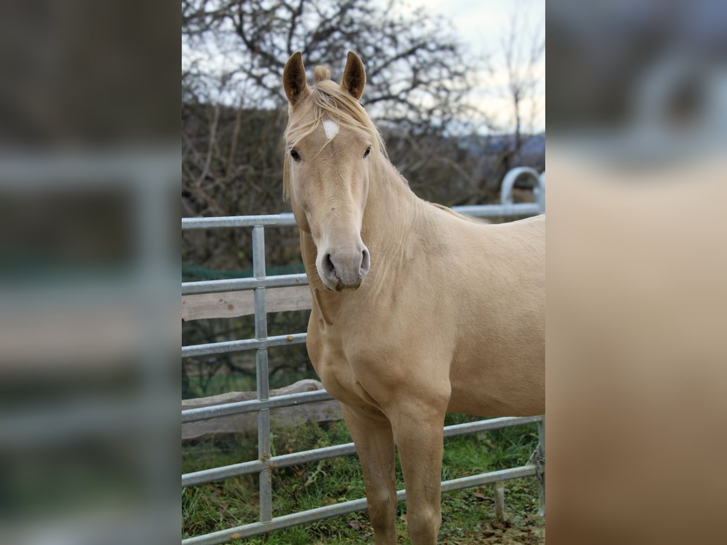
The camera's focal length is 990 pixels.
Prompt: Determine whether the vertical fence post seen at (263,373) is narrower than 8cm.
Response: yes

Prompt: How long is the vertical fence post seen at (263,373) in reality? Round it. Reply in plain English.
Response: The object referred to as the vertical fence post seen at (263,373) is roughly 144cm long.

Prompt: what depth is the vertical fence post seen at (263,373) at
Round it. Reply in plain English.
Response: From where the picture was taken, the vertical fence post seen at (263,373) is about 482cm away.

